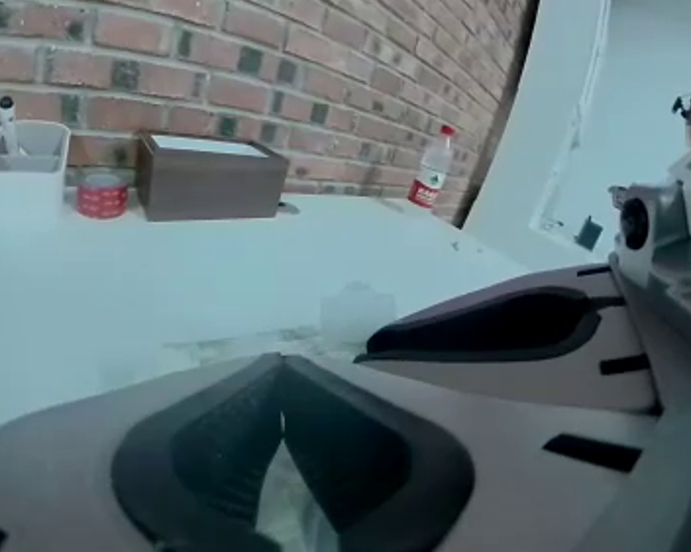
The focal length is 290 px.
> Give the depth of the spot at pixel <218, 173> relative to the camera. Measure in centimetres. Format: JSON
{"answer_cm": 32.8}
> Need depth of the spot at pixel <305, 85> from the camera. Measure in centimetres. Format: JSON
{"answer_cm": 46.0}
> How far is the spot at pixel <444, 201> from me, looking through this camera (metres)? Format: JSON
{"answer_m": 1.147}
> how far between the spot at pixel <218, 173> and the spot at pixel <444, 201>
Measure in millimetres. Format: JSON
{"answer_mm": 1000}
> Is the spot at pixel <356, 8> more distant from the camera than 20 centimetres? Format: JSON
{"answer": true}
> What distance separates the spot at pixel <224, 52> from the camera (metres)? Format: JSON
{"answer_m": 0.331}
